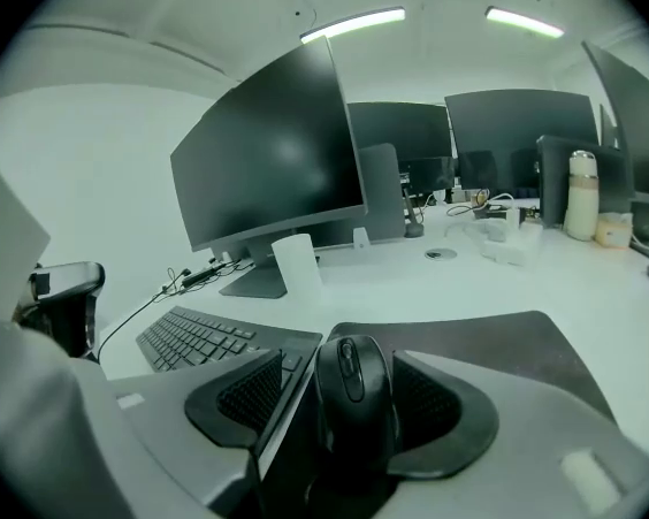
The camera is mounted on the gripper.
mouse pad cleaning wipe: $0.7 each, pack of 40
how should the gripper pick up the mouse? gently by its two sides, avoiding the buttons
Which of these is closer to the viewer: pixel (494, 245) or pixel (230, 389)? pixel (230, 389)
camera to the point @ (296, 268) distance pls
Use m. 0.26 metres
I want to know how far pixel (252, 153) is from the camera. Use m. 0.28 metres
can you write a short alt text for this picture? a fisheye view of a white office desk with monitors, a keyboard and a mouse held close to the gripper.
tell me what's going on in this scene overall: it's an office with white desks and several dark, switched-off monitors under bright ceiling lights. a gripper is in the foreground around a black computer mouse, with a keyboard to the left. further back there's a pale bottle and some cables on the desk.
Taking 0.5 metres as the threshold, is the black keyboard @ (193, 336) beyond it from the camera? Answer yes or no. no
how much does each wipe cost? $0.7
